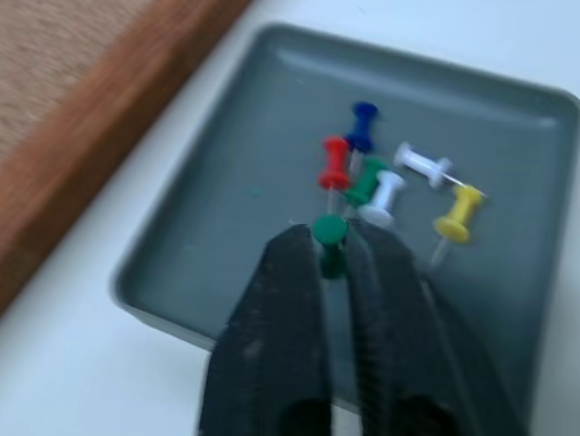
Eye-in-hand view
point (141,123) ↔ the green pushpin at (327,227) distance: 0.075 m
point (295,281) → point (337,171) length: 0.075 m
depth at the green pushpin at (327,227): 0.103 m
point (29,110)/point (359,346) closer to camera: Point (359,346)
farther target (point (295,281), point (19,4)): Point (19,4)
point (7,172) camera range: 0.132 m
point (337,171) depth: 0.147 m
